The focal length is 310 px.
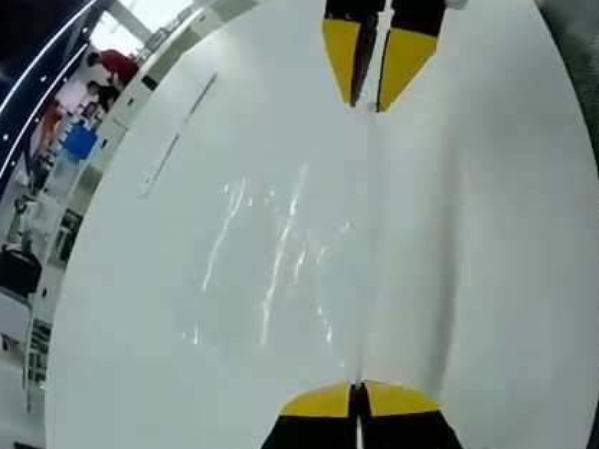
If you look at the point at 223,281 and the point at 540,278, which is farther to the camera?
the point at 223,281

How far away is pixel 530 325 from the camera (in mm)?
119

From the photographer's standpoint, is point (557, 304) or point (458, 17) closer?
point (557, 304)

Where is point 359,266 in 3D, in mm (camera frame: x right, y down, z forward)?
(39, 28, 197)

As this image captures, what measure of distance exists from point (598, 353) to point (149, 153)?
755 millimetres

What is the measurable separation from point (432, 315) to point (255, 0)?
4318 mm

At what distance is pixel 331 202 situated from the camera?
23.5cm

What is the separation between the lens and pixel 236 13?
3.05 meters

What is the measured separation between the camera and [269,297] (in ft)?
0.76

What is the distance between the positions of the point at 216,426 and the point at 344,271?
0.17 metres

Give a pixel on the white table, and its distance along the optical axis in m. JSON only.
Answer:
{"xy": [503, 255], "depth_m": 0.144}

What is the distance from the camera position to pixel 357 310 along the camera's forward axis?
0.603 feet

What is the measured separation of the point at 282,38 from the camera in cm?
48.5

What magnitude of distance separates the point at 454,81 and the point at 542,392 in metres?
0.24

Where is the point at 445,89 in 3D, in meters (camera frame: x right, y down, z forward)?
(0.120, -0.118, 0.221)

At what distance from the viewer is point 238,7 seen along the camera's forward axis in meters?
3.03

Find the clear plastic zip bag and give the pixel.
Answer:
[295,233]

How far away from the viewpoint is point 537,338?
4.46 inches

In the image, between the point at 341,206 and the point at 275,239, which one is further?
the point at 275,239
